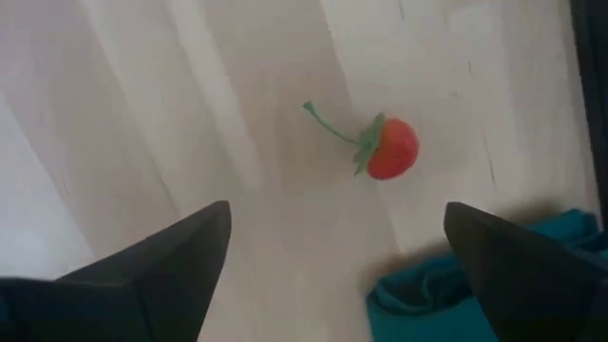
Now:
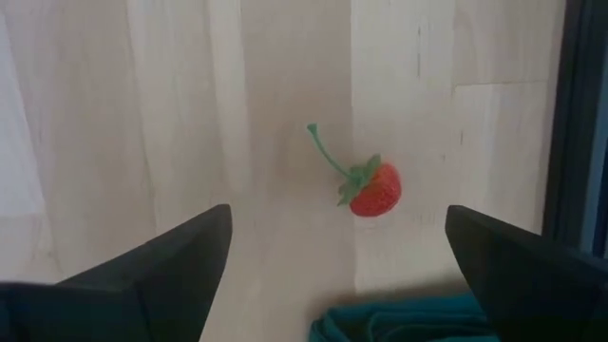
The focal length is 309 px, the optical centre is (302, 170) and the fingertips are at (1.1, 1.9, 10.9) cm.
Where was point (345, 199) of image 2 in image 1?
[361, 166]
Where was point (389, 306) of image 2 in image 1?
[437, 264]
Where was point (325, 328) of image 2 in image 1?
[379, 297]
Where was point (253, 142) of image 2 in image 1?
[255, 138]
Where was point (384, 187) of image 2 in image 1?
[397, 144]
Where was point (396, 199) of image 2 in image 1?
[415, 154]
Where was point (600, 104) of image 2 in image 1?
out of view
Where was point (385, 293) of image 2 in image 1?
[433, 247]
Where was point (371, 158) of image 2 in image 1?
[375, 119]
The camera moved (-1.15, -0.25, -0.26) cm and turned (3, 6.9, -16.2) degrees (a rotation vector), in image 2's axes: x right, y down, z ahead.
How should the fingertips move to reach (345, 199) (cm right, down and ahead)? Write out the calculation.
Same point in image 1: (361, 166)
Lens distortion: small
With the camera's turn undone = (361, 166) rotated by (-3, -6.9, 16.2) degrees = (320, 193)
Parallax in x = 320 − 345 = -25 px
Pixels from centre = 320 − 302 = 18 px
Depth = (focal length × move right − pixels from centre × move ahead) ÷ parallax = (309 × (-1.15) − 18 × (-0.26)) ÷ (-25) = (-355.35 − (-4.68)) ÷ (-25) = -350.67 ÷ (-25) = 14.0 cm
Right of the camera = (x − centre x) × depth ÷ focal length = (345 − 302) × 14.0 ÷ 309 = 1.9 cm
Down from the camera = (y − centre y) × depth ÷ focal length = (199 − 170) × 14.0 ÷ 309 = 1.3 cm
From the fingertips = (right, down, depth) − fingertips = (1.9, 1.3, 14.0) − (1.1, 1.9, 10.9) = (0.8, -0.6, 3.1) cm
Is that point where the fingertips would close? no
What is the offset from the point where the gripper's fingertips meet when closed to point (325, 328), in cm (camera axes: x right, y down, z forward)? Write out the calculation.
Same point in image 1: (379, 297)
Lens distortion: small
With the camera's turn undone = (379, 297) rotated by (-3, -6.9, 16.2) degrees = (302, 326)
Parallax in x = 302 − 325 = -23 px
Pixels from centre = 302 − 302 = 0 px
Depth = (focal length × move right − pixels from centre × move ahead) ÷ parallax = (309 × (-1.15) − 0 × (-0.26)) ÷ (-23) = (-355.35 − 0) ÷ (-23) = -355.35 ÷ (-23) = 15.5 cm
Right of the camera = (x − centre x) × depth ÷ focal length = (325 − 302) × 15.5 ÷ 309 = 1.2 cm
Down from the camera = (y − centre y) × depth ÷ focal length = (328 − 170) × 15.5 ÷ 309 = 7.9 cm
From the fingertips = (right, down, depth) − fingertips = (1.2, 7.9, 15.5) − (1.1, 1.9, 10.9) = (0.1, 6.0, 4.6) cm
Is that point where the fingertips would close? no
